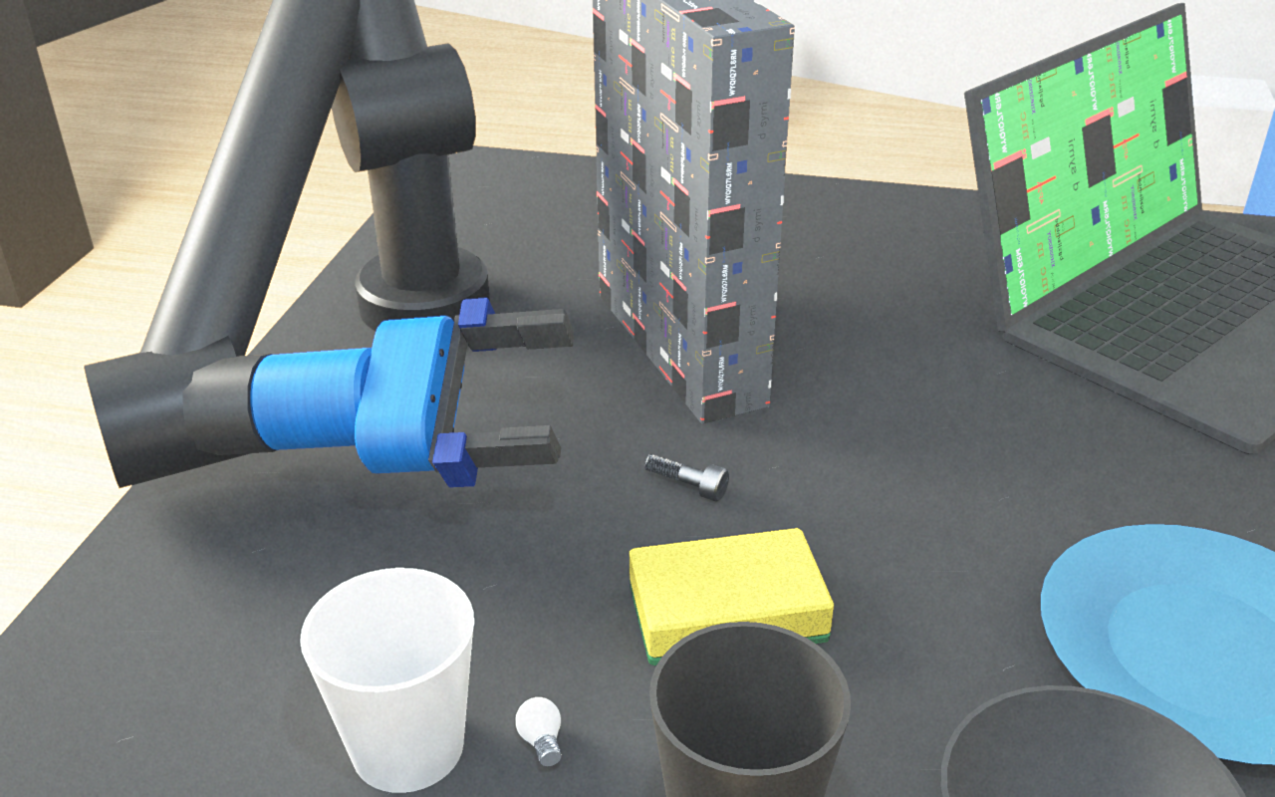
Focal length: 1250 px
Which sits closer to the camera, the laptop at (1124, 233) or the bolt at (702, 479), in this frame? bolt
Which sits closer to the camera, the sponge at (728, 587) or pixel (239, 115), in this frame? sponge at (728, 587)
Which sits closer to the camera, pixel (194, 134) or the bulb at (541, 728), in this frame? bulb at (541, 728)
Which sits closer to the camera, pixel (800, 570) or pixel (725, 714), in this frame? pixel (725, 714)
